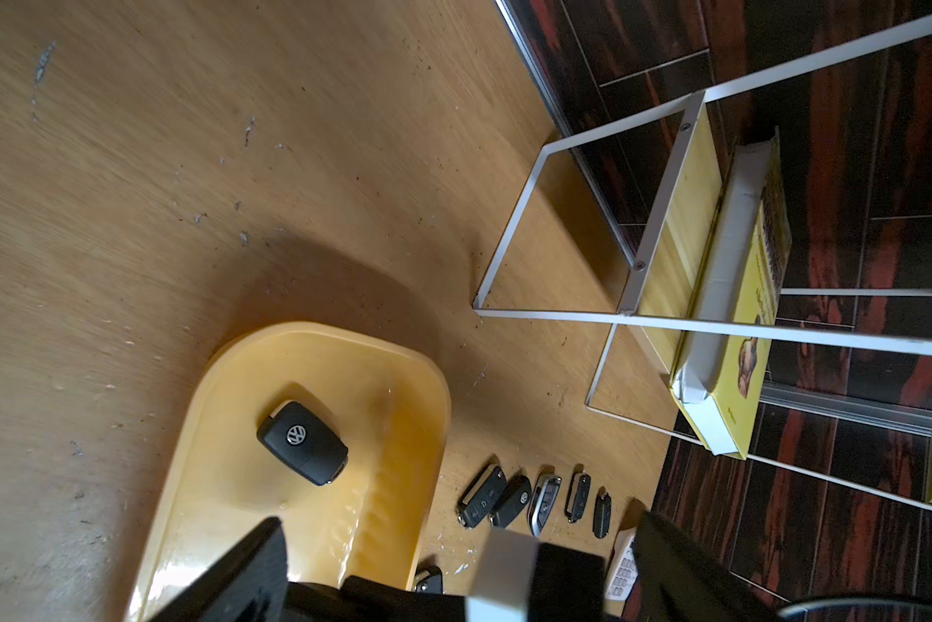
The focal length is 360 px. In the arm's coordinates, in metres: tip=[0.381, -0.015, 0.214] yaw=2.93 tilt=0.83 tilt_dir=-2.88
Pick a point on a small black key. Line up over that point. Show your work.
Small black key: pixel (301, 441)
Where the gripper would land: (240, 380)
Error right in the image ≈ 0.030 m
Error up in the image ≈ -0.043 m
Image right, in the arm's axes = (cos(yaw), sin(yaw)) = (cos(2.93), sin(2.93)) = (-0.978, 0.210)
Image up, in the arm's axes = (-sin(yaw), cos(yaw)) = (-0.210, -0.978)
Move = error right * image right + error up * image up = 0.030 * (-0.978, 0.210) + (-0.043) * (-0.210, -0.978) = (-0.020, 0.048) m
New position = tip + move = (0.381, -0.015) + (-0.020, 0.048) = (0.361, 0.033) m
Length of the move = sqrt((-0.020)^2 + 0.048^2) = 0.052 m
Already lined up (within 0.02 m)? 0.052 >= 0.02, so no
